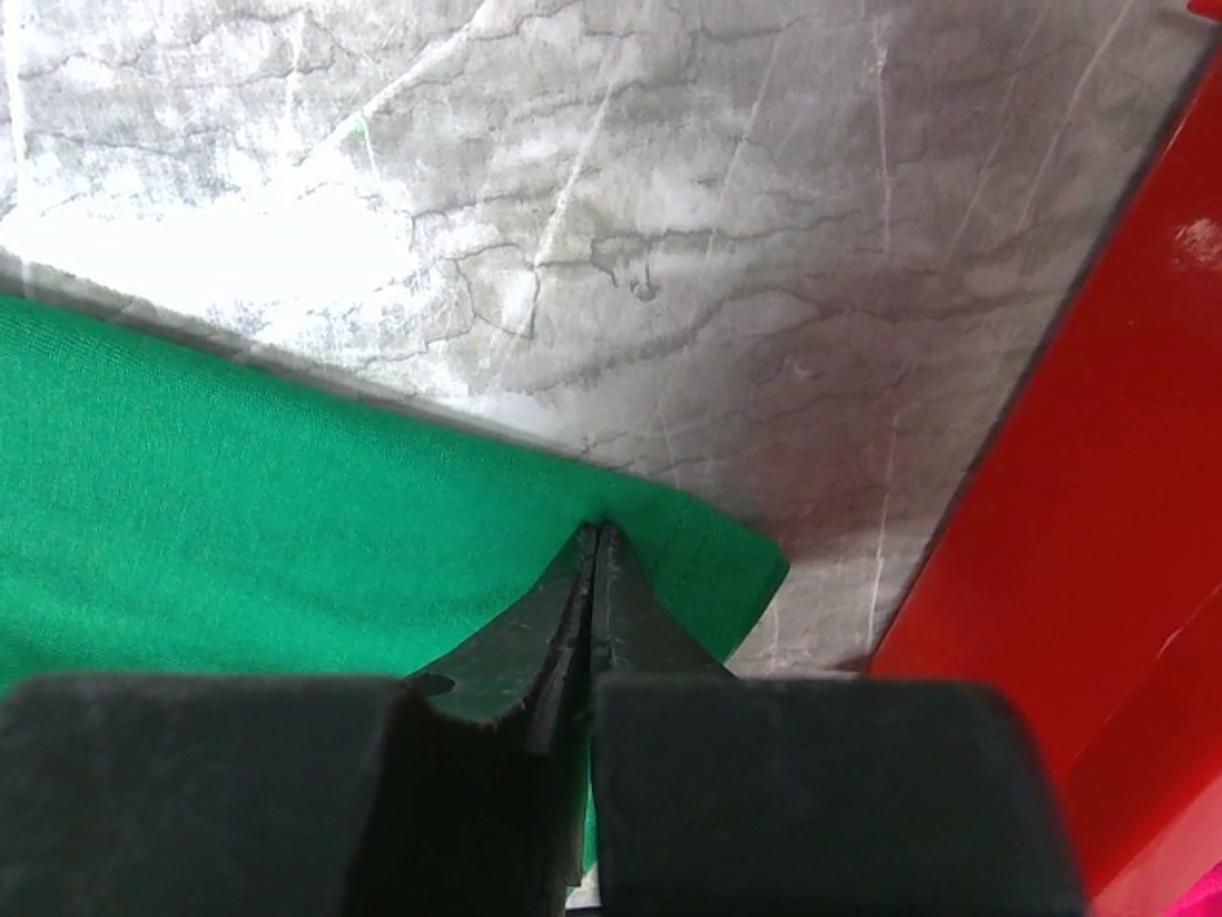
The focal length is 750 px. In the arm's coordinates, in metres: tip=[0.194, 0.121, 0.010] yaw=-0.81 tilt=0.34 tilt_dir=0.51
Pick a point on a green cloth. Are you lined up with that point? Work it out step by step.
Green cloth: pixel (210, 514)
Going straight down, the gripper lands at: (599, 542)
Offset right in the image ≈ -0.072 m
Offset up in the image ≈ 0.013 m
Image right, in the arm's axes = (cos(yaw), sin(yaw)) = (cos(-0.81), sin(-0.81)) = (0.689, -0.724)
Image up, in the arm's axes = (-sin(yaw), cos(yaw)) = (0.724, 0.689)
Move = offset right × image right + offset up × image up = -0.072 × (0.689, -0.724) + 0.013 × (0.724, 0.689) = (-0.040, 0.061) m
New position = tip + move = (0.194, 0.121) + (-0.040, 0.061) = (0.154, 0.182) m
Length of the move = √((-0.040)² + 0.061²) = 0.073 m
Lined up (within 0.02 m)? 0.073 ≥ 0.02, so no
